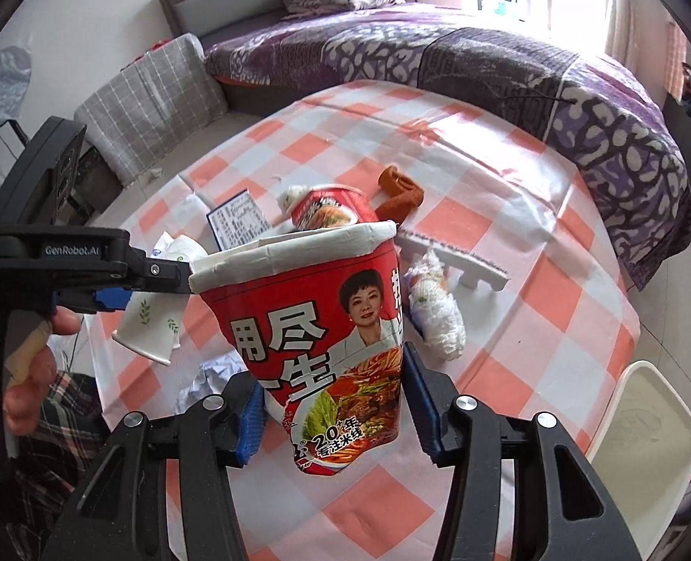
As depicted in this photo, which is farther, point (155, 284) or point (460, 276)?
point (460, 276)

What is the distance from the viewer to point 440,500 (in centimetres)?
14.2

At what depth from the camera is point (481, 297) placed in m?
0.21

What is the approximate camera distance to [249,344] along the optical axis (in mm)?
78

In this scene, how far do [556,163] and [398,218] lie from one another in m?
0.29

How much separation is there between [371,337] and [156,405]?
24.7cm

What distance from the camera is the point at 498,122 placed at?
343mm

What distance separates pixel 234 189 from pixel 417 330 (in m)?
0.29

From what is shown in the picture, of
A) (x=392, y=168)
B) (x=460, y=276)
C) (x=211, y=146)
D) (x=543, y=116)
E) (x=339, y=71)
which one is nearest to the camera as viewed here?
(x=460, y=276)

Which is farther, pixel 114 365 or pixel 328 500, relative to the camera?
pixel 114 365

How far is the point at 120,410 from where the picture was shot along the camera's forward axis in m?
0.20

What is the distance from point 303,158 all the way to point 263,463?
1.131 feet

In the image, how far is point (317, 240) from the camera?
2.90 inches

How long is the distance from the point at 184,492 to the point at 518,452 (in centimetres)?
8.9

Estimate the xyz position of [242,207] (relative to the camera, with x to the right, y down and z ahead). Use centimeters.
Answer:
(-11.2, -7.9, 28.7)

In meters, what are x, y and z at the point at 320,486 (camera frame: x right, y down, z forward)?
(-0.017, 0.145, 0.161)

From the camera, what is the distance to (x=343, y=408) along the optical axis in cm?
9.1

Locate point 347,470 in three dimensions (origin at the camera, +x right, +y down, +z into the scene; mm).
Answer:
(2, 133, 165)

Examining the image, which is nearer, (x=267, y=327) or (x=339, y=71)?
(x=267, y=327)

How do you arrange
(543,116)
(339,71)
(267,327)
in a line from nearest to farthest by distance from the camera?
(267,327) → (543,116) → (339,71)

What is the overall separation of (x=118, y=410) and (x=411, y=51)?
0.73 metres

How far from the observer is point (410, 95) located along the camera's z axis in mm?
410

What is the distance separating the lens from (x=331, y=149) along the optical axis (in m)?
0.35
